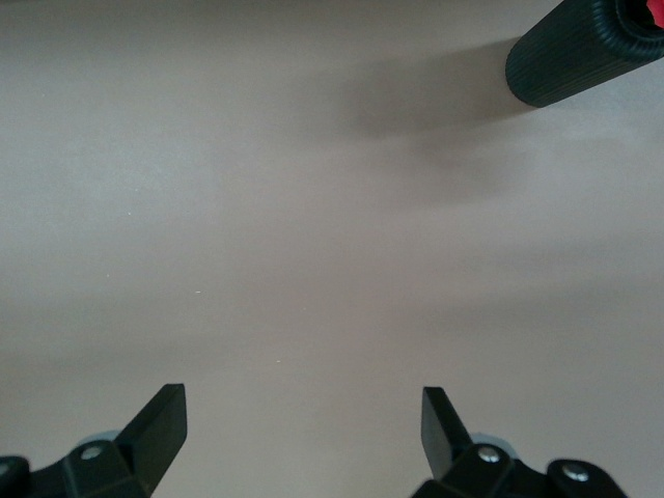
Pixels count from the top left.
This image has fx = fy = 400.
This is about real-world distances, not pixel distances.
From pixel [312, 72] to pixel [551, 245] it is 403 millimetres.
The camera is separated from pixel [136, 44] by 524 millimetres.
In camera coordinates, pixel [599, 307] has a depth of 569 millimetres.
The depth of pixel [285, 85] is 530 millimetres.
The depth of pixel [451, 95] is 530 millimetres.
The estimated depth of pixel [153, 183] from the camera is 549 millimetres.
